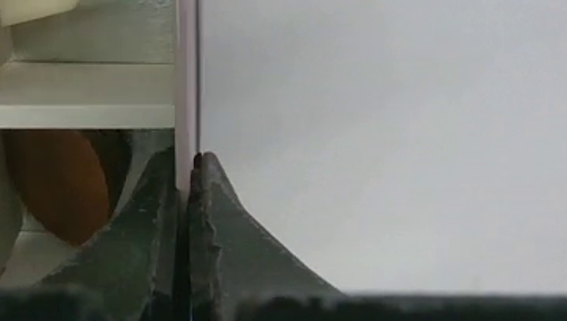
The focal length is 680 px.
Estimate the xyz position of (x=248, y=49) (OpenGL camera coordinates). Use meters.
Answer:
(-0.014, 0.044, -0.266)

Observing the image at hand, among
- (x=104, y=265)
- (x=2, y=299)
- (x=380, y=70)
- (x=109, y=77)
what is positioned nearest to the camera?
(x=2, y=299)

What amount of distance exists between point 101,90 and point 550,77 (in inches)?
11.24

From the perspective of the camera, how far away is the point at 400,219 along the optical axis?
1.124 feet

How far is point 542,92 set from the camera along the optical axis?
363mm

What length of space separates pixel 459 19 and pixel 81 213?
21.9 centimetres

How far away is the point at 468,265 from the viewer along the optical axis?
382mm

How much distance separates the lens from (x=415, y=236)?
1.155ft

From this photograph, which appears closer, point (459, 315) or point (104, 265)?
point (459, 315)

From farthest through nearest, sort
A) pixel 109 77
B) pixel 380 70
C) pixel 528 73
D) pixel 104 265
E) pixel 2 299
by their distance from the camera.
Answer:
pixel 528 73 > pixel 380 70 > pixel 109 77 > pixel 104 265 > pixel 2 299

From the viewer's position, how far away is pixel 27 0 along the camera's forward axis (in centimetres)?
13.3

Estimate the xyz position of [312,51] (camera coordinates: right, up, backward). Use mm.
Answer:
(11, 45, -282)

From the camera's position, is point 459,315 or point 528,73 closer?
point 459,315

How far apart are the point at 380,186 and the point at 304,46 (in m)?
0.084

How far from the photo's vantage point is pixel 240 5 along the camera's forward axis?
0.257 metres

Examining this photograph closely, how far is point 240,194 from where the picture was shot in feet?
0.948

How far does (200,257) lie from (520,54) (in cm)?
29.1

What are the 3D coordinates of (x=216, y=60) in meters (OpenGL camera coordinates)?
(-0.026, 0.039, -0.260)

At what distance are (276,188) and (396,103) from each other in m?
0.068

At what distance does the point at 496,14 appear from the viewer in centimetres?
32.7

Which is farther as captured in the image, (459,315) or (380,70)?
(380,70)

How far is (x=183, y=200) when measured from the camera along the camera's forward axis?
4.50 inches

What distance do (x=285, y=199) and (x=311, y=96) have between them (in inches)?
1.82
